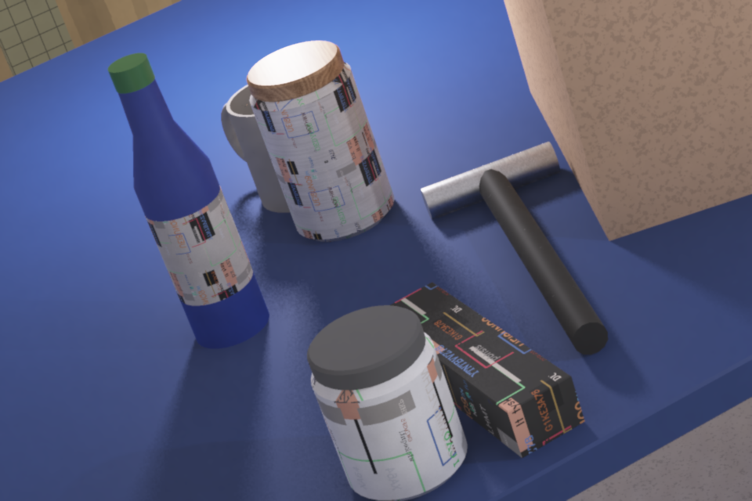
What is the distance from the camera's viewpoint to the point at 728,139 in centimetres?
134.8

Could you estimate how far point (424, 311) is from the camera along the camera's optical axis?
50.82 inches

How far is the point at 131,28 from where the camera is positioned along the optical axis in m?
2.11

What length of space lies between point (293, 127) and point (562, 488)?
42.0cm

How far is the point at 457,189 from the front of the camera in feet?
4.83

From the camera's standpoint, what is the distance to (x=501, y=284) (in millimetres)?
1366

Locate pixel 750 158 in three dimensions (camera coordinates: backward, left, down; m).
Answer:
(-1.357, -0.274, -0.068)

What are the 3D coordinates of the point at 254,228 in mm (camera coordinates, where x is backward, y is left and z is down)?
(-1570, 103, -18)

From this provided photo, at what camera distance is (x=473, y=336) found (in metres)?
1.24

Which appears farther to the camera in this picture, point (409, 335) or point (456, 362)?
point (456, 362)

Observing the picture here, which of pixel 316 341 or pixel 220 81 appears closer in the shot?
pixel 316 341

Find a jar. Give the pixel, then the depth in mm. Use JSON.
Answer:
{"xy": [319, 141], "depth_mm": 1455}

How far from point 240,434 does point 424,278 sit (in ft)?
0.67

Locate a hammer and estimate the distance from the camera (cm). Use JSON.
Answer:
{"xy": [524, 234], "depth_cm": 136.8}

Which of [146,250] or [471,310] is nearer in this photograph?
[471,310]

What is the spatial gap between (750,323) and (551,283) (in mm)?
146

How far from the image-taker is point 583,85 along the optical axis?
1315 millimetres

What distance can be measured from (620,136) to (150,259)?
0.45 meters

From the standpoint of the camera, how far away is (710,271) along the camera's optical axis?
1.29 m
